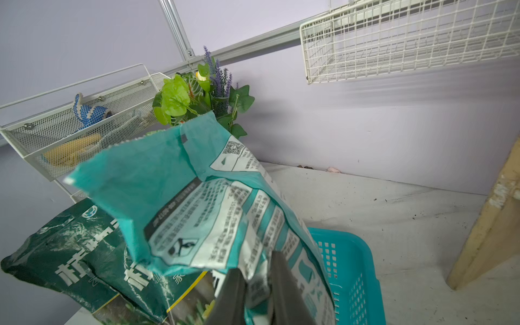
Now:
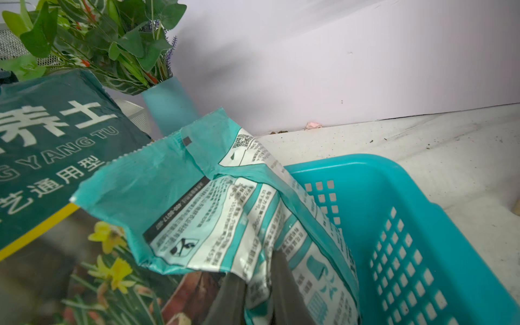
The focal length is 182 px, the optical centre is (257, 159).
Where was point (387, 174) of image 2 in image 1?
[362, 253]
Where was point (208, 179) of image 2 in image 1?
moved
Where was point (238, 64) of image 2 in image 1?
[280, 114]
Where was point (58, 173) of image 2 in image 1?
hidden
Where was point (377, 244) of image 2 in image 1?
[353, 285]
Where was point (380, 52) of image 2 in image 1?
[391, 137]
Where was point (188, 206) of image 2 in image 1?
moved
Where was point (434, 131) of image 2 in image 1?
[423, 204]
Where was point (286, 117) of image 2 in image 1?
[312, 158]
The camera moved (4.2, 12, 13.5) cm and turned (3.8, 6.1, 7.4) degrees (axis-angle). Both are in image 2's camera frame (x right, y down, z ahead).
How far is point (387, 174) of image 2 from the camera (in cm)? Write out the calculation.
Match in image 1: (362, 253)
Lens distortion: small, but non-square pixels can throw off triangulation
Depth by eye ≈ 14.4 cm
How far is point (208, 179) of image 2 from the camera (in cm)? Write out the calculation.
Match in image 1: it moved, so can't triangulate
Depth by eye ≈ 11.1 cm
